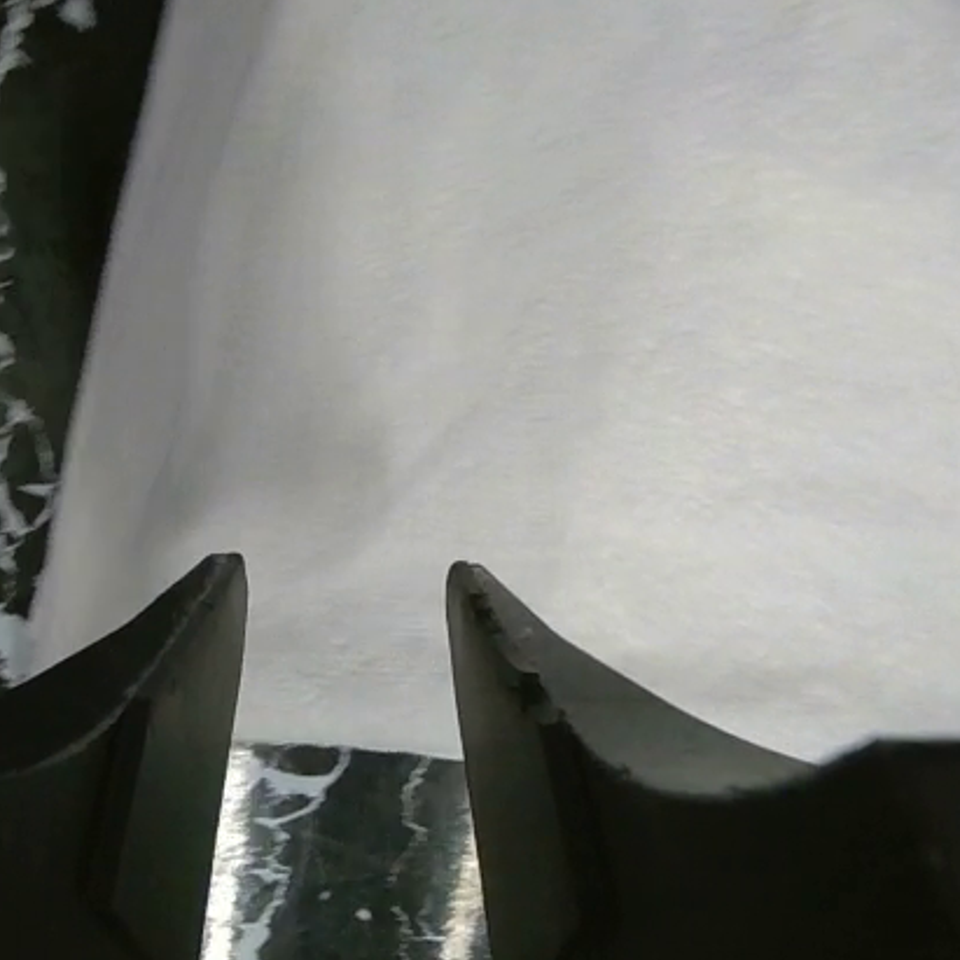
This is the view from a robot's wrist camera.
In gripper-forward terms, how far away is the white cloth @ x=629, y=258 from the tips (millimeters)? No need to be exact. 73 millimetres or so.
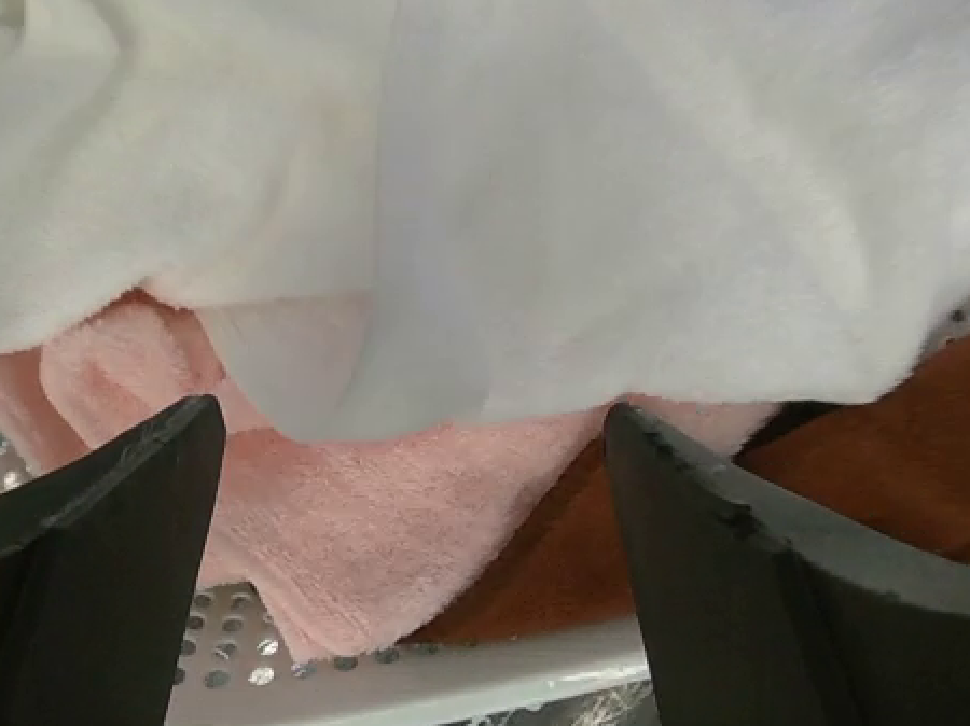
In gripper-forward terms, how far away is the cloth @ x=356, y=537 from the tips (millimeters)? No need to be exact. 22 millimetres or so.
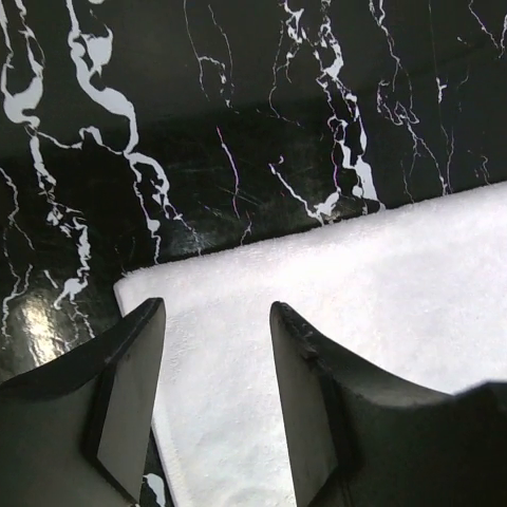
In gripper-forward terms, how far away is the white cloth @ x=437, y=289 from the tips (millimeters)? No need to be exact. 95 millimetres or so.
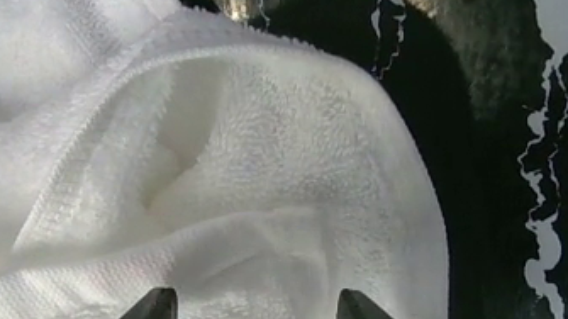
In gripper-forward terms, how far away is the towel @ x=107, y=143 from the tips (millimeters)? No need to be exact. 35 millimetres or so.
